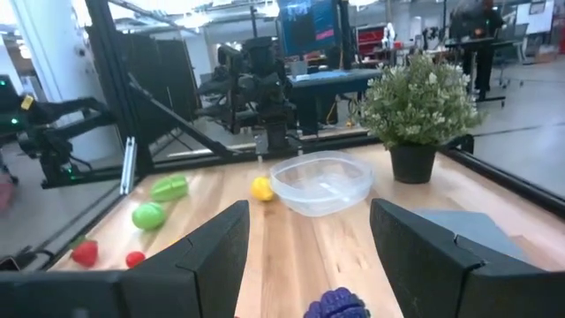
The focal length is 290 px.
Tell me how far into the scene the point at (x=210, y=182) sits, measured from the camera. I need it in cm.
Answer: 65.8
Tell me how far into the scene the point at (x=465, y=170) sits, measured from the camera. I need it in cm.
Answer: 54.9
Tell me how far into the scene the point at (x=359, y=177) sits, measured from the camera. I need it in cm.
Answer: 51.3
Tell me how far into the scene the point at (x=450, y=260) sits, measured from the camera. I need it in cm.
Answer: 6.2
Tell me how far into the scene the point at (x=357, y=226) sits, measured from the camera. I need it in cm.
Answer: 42.4
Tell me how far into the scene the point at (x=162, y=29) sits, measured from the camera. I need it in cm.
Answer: 384.2
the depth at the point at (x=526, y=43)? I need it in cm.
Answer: 439.5
